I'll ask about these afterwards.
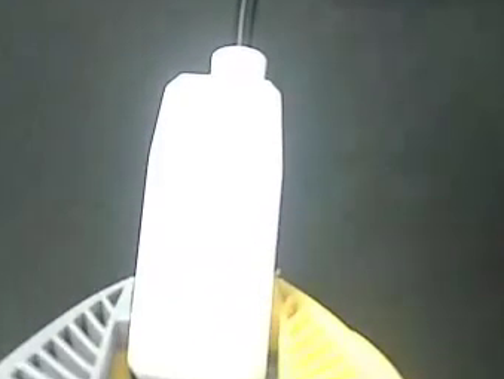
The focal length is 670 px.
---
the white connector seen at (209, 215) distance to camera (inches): 4
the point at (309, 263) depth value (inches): 11
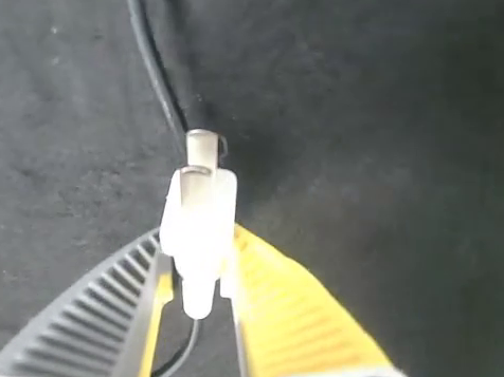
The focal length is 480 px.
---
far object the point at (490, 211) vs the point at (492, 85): point at (490, 211)
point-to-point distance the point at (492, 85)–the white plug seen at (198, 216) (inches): 3
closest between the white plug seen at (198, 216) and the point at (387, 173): white plug seen at (198, 216)
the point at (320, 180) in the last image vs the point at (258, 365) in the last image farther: point at (320, 180) in the last image
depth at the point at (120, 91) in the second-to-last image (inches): 11
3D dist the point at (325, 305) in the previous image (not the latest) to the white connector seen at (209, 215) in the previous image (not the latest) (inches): 6
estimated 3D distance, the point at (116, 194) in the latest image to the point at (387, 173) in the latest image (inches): 3
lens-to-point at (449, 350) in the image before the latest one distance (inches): 10
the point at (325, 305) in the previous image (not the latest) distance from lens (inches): 10
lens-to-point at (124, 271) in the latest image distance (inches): 4
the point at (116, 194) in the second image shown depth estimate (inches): 5
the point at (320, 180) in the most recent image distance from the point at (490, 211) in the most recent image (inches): 2
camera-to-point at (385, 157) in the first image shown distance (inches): 11
